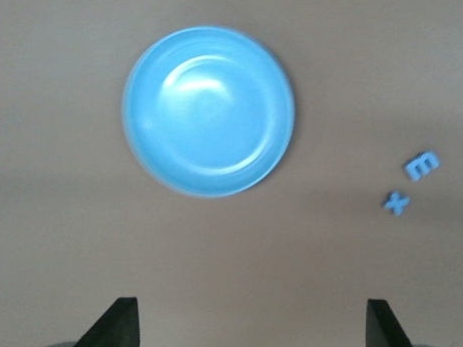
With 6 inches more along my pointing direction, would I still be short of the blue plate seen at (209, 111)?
yes
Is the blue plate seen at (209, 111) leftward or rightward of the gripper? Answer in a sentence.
The blue plate seen at (209, 111) is positioned to the gripper's left.
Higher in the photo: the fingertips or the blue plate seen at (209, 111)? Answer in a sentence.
In the photo, the blue plate seen at (209, 111) appears higher than the fingertips.
